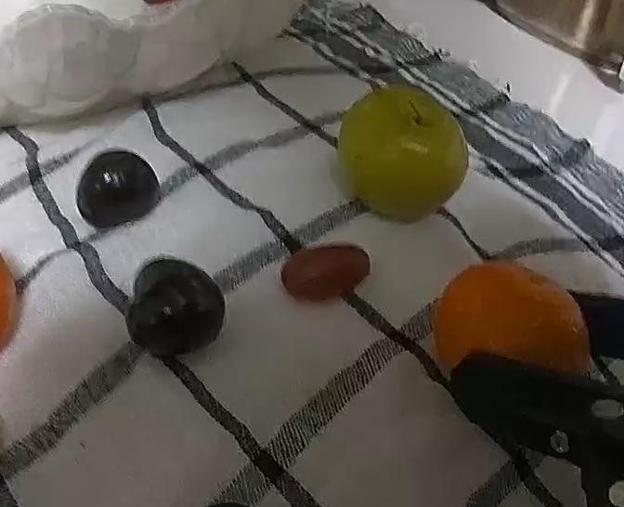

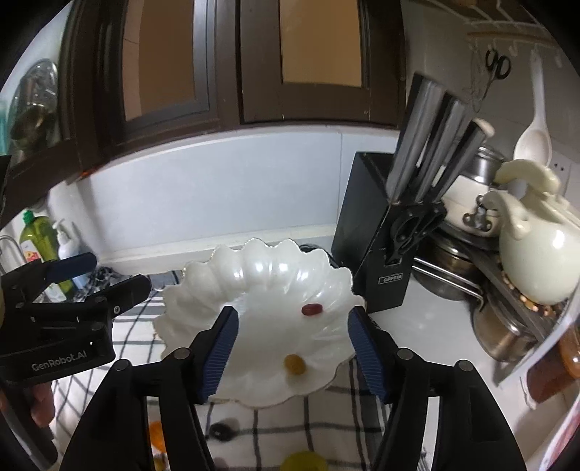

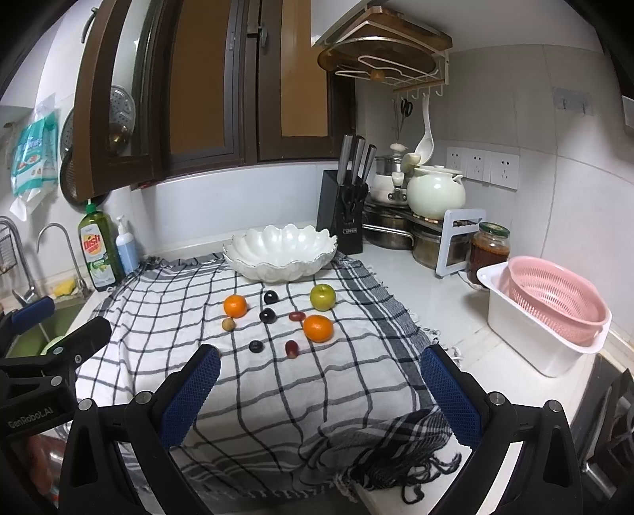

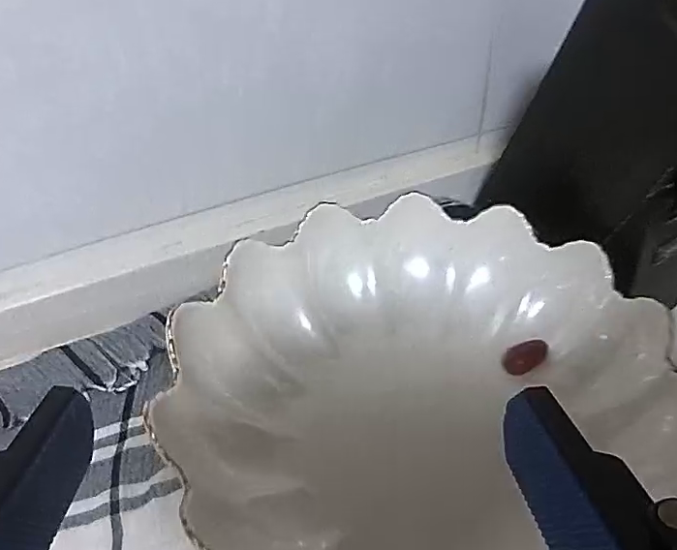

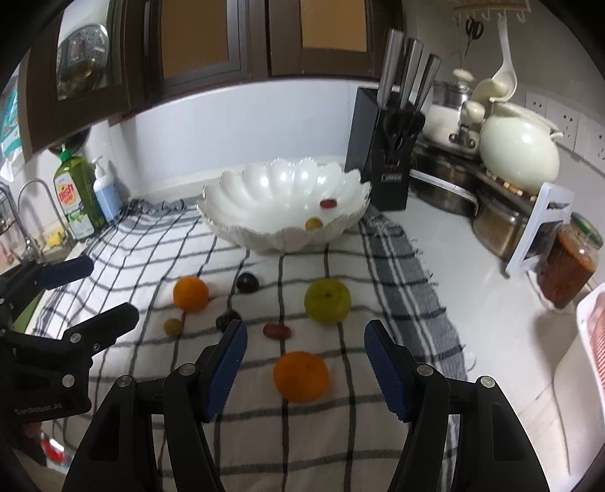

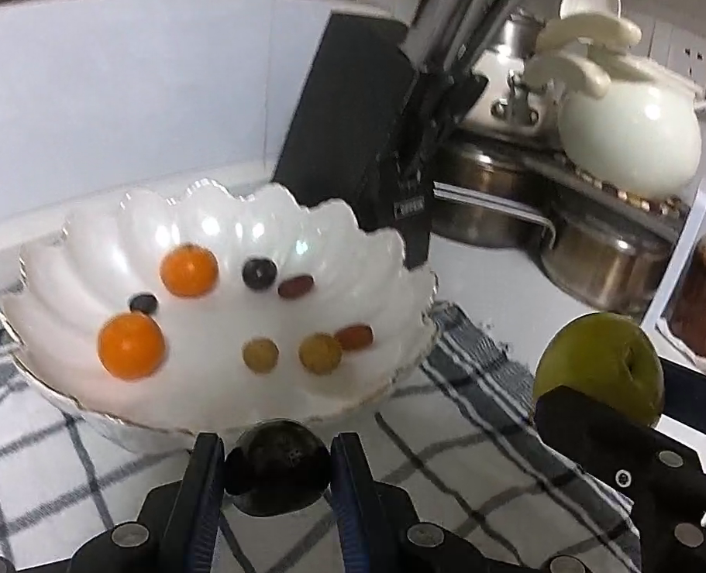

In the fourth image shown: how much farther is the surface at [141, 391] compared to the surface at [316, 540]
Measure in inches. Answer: 2.9 inches
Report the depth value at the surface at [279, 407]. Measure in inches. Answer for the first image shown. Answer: 5.9 inches
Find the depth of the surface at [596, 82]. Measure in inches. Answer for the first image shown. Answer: 16.0 inches
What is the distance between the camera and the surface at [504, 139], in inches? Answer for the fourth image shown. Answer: 19.1 inches
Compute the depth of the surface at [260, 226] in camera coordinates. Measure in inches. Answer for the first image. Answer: 7.9 inches
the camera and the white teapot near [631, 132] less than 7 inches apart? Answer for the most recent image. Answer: no
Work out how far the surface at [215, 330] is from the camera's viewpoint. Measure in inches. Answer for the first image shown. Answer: 6.0 inches
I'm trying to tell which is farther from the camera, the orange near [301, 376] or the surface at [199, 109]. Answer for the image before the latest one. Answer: the surface at [199, 109]
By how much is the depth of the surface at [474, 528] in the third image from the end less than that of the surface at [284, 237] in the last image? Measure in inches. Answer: 4.8 inches
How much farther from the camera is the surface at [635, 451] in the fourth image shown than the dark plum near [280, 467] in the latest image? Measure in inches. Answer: 6.7 inches
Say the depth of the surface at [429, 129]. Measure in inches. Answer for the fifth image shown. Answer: 14.7 inches
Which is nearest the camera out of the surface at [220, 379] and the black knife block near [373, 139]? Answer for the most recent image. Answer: the surface at [220, 379]
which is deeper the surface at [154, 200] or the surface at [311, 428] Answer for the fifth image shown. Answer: the surface at [154, 200]
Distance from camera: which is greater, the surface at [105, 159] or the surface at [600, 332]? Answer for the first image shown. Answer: the surface at [105, 159]
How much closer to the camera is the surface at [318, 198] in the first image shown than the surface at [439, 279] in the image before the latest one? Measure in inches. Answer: 2.5 inches
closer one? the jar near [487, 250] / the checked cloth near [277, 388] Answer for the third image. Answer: the checked cloth
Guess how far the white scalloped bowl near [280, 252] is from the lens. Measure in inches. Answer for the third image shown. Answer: 26.8 inches
